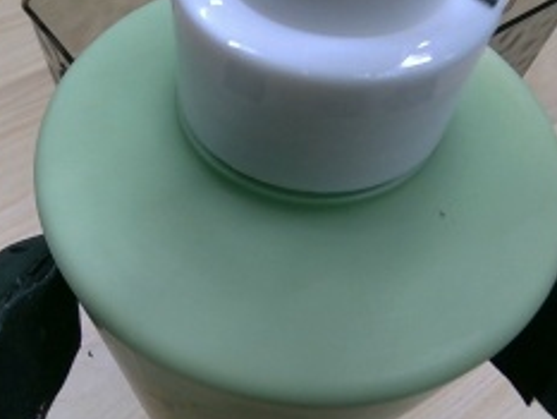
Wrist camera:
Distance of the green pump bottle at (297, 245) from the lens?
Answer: 6.5 cm
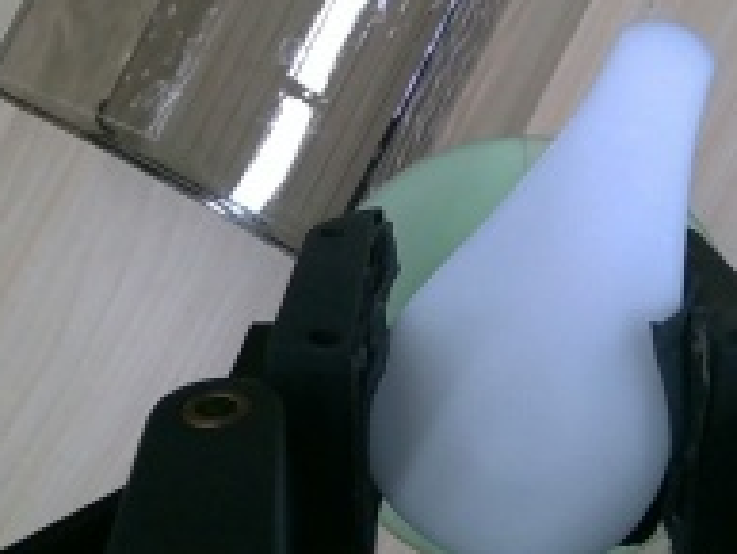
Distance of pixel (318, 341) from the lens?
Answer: 8.2 cm
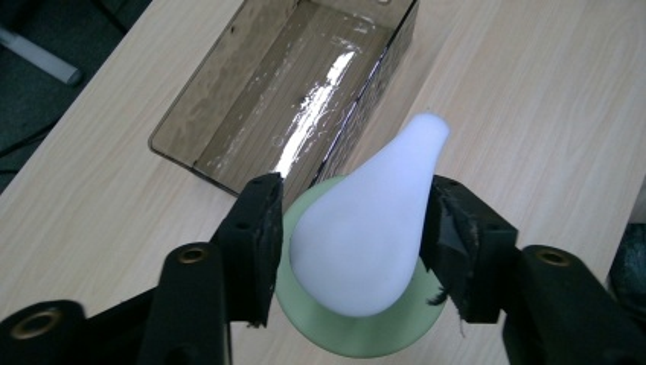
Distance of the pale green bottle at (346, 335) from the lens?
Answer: 14.3 cm
